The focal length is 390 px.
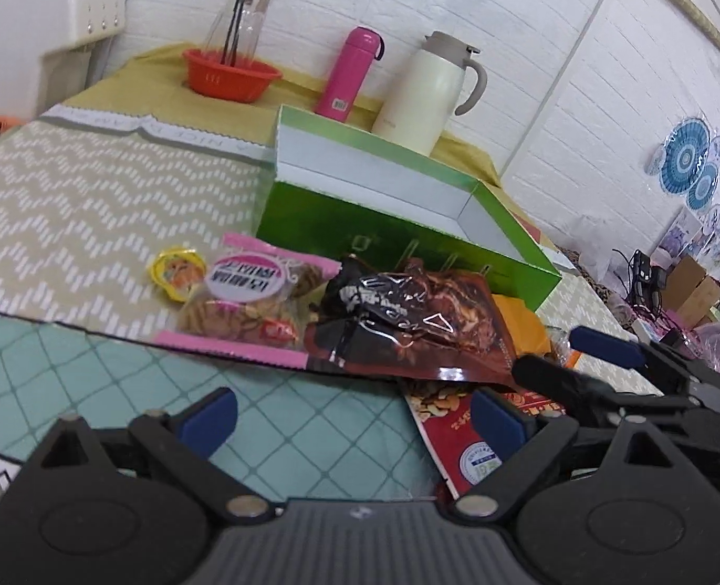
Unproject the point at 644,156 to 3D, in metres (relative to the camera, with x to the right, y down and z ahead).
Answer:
(0.905, -0.439, 0.948)

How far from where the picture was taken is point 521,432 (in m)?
0.101

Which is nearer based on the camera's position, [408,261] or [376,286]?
[376,286]

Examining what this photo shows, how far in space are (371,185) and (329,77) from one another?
348 mm

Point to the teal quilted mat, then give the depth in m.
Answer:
(63,357), 0.156 m

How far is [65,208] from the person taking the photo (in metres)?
0.230

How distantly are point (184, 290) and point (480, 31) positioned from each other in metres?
0.824

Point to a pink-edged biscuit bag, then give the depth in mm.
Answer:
[246, 299], 193 mm

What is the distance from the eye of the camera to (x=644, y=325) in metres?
0.841

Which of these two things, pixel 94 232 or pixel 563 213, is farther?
pixel 563 213

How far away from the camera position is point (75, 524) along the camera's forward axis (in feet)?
0.141

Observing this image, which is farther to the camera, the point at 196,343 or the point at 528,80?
the point at 528,80

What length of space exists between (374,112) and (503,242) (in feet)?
1.615

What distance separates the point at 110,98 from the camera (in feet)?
1.352

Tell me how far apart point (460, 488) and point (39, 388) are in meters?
0.221

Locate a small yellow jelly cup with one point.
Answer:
[178,269]

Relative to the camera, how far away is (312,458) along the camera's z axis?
18.4cm

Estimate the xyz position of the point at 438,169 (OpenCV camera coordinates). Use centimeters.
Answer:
(9.9, -15.7, 47.5)

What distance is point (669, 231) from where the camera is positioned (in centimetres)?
117.6

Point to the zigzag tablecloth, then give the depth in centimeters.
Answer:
[63,199], 23.6 centimeters

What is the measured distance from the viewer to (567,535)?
0.046m
